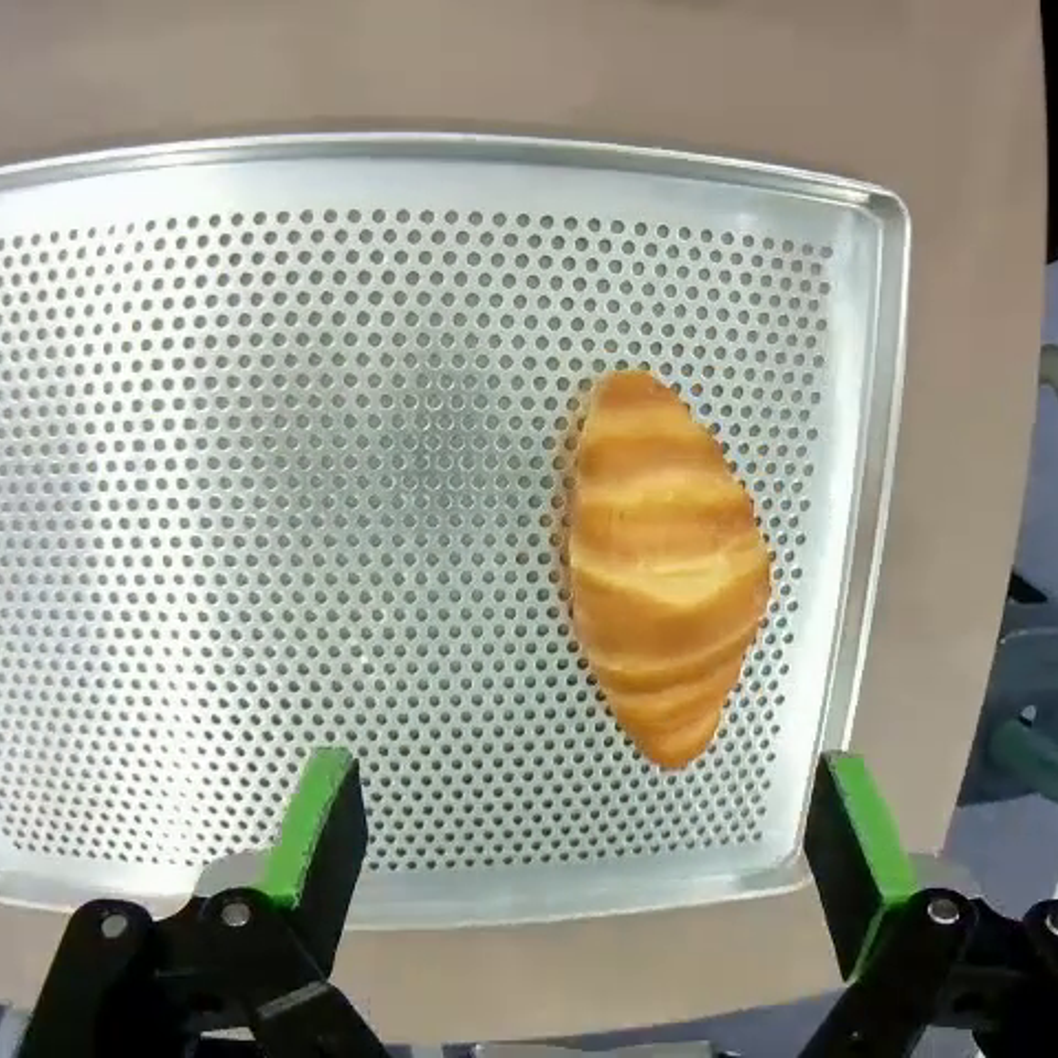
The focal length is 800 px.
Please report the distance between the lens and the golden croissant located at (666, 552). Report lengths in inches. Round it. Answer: It's 10in away.
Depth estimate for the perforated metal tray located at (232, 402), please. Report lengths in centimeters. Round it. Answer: The perforated metal tray located at (232, 402) sits about 25cm away.
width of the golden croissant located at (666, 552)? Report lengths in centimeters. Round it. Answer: Somewhere near 7cm.
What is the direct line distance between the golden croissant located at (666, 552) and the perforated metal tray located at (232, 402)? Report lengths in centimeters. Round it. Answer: Roughly 15cm in a straight line.
